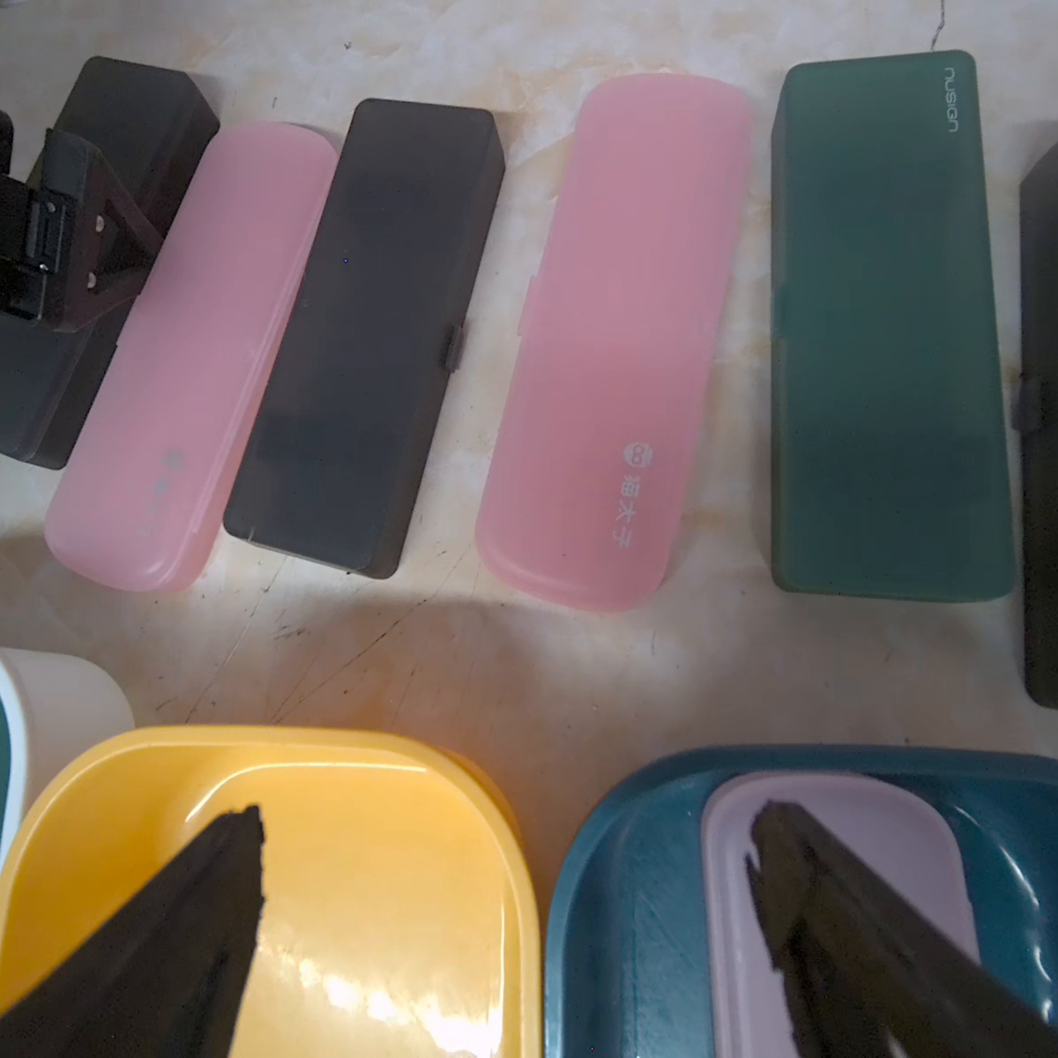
To get the pink case at (x=598, y=435) over to the dark green case at (x=892, y=501), would it have to go right or left in the image?
right
Which vertical direction in the frame gets the dark green case at (x=892, y=501) over to the yellow tub at (x=398, y=957)?
down
one word, left or right: which side of the yellow tub at (x=398, y=957) is the dark green case at (x=892, y=501) on in the picture?
right
Is the pink case at (x=598, y=435) too wide relative to a 7 inches gripper opening? Write 1 for yes and 0 for no.
0
Quick one: in the image, is the yellow tub at (x=398, y=957) down or up from the pink case at (x=598, y=435)?
down
